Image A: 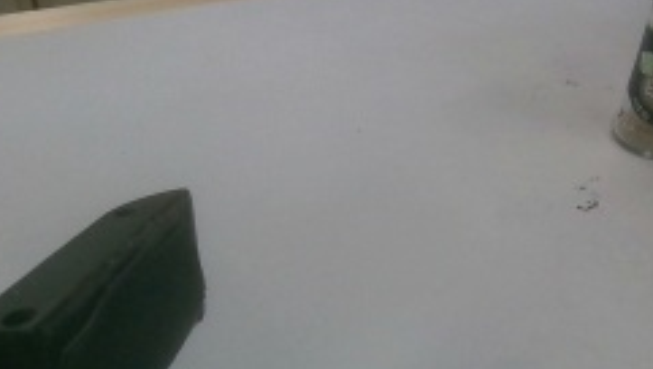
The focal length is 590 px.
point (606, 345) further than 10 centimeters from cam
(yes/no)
yes
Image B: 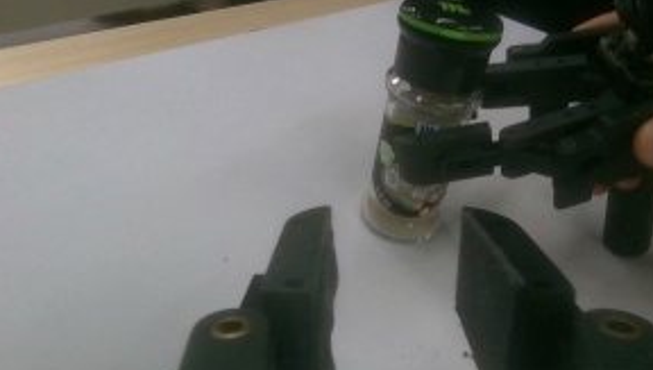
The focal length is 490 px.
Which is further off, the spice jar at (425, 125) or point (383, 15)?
point (383, 15)
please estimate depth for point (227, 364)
approx. 6.4 centimeters
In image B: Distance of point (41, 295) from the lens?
approx. 19.6 centimeters
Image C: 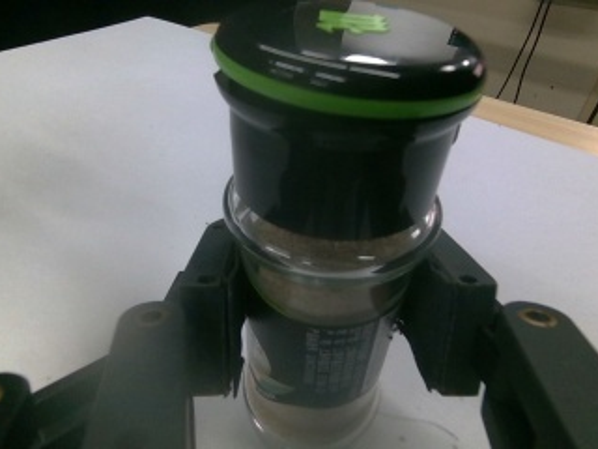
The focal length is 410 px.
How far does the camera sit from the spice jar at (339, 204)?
approx. 5.1 centimeters
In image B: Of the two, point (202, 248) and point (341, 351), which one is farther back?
point (202, 248)
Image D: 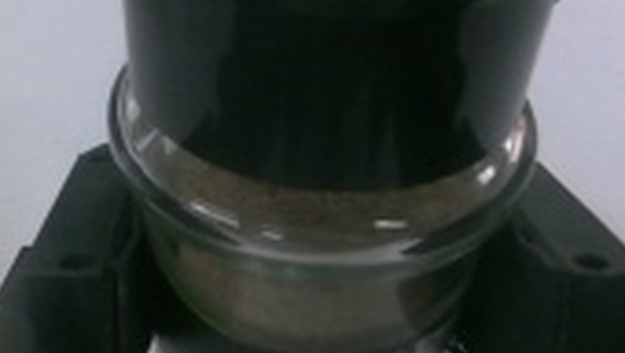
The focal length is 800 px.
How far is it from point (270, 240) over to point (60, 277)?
approx. 2.1 centimeters
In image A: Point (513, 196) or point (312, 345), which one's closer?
point (312, 345)
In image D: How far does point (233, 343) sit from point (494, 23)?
approx. 3.4 centimeters
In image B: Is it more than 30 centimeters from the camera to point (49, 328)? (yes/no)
no
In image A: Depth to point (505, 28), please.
approx. 41.8 centimeters
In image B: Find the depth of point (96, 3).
approx. 143.0 centimeters
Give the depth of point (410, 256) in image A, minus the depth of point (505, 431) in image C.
15.5 centimeters
